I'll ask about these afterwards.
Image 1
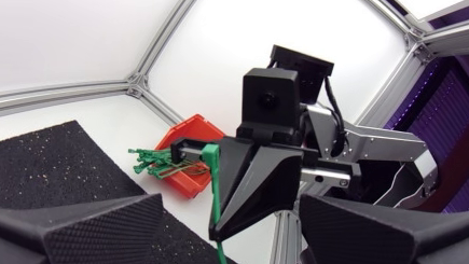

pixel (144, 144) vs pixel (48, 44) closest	pixel (48, 44)
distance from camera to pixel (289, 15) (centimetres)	70.2
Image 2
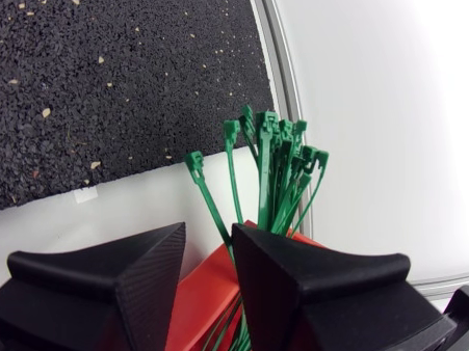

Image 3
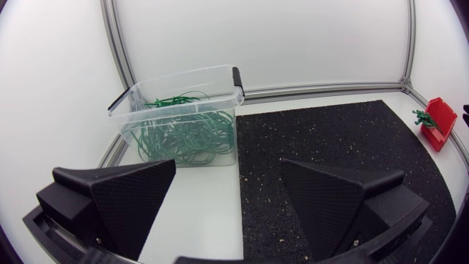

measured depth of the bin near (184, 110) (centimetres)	25.4
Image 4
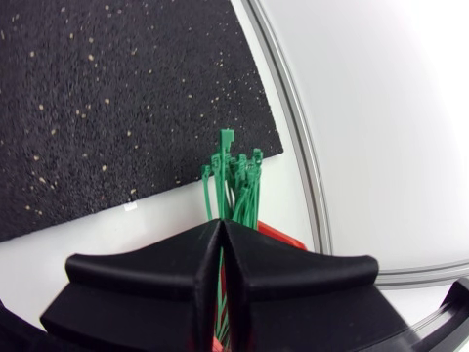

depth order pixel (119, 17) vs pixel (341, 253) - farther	pixel (341, 253)
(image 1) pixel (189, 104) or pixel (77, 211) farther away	pixel (189, 104)
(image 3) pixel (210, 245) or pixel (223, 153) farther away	pixel (223, 153)
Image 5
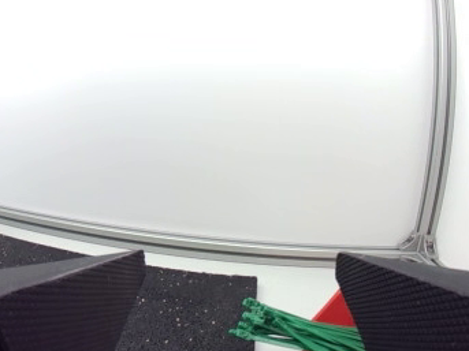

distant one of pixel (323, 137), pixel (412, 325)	pixel (323, 137)
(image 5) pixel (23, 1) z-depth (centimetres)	59.7
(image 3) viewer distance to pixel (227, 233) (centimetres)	23.4
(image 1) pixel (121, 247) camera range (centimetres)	7.6
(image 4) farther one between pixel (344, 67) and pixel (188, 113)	pixel (344, 67)
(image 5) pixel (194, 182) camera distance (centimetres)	64.6
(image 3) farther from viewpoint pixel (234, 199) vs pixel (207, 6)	pixel (207, 6)
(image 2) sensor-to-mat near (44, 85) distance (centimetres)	7.9
